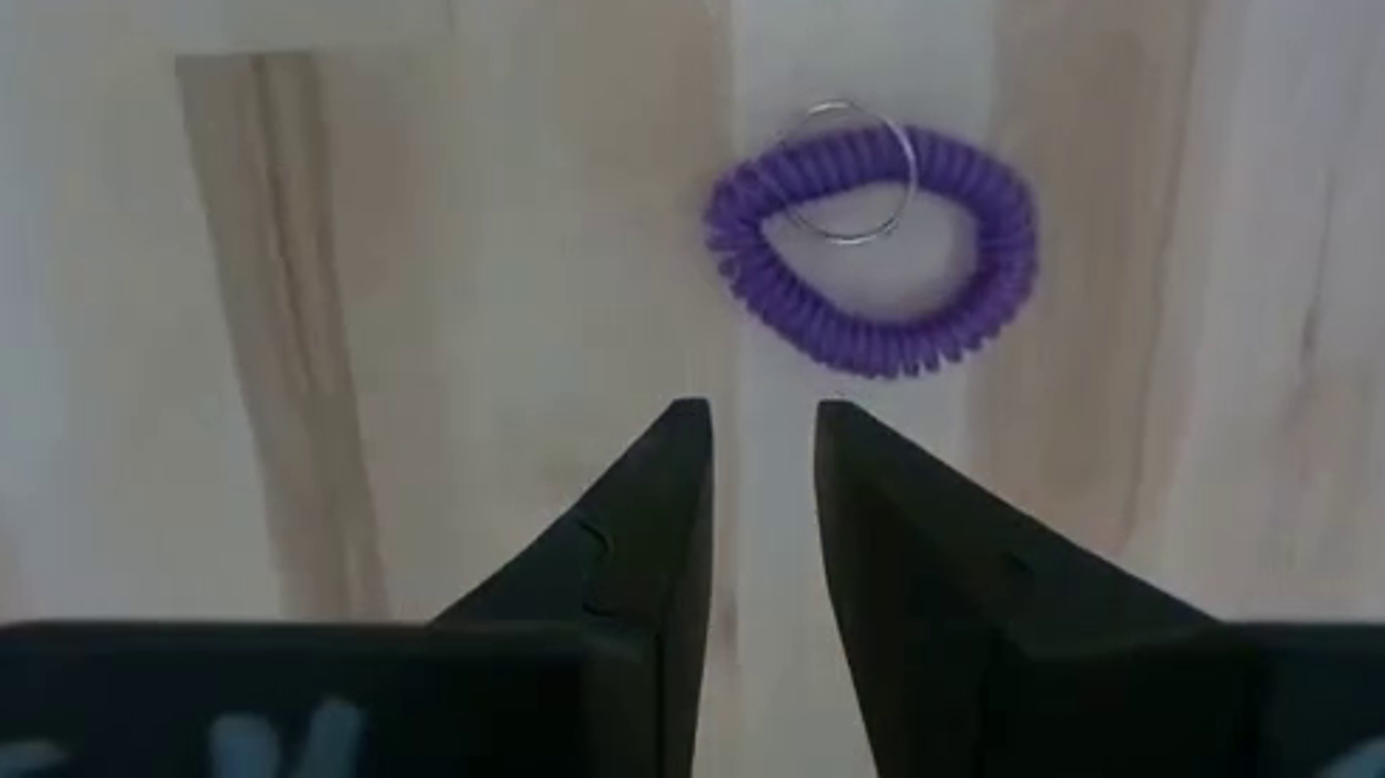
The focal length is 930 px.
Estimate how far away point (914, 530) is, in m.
0.07
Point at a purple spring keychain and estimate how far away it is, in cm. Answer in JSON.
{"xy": [815, 168], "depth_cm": 15.3}
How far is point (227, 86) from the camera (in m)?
0.14
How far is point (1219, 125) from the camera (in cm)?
15.7
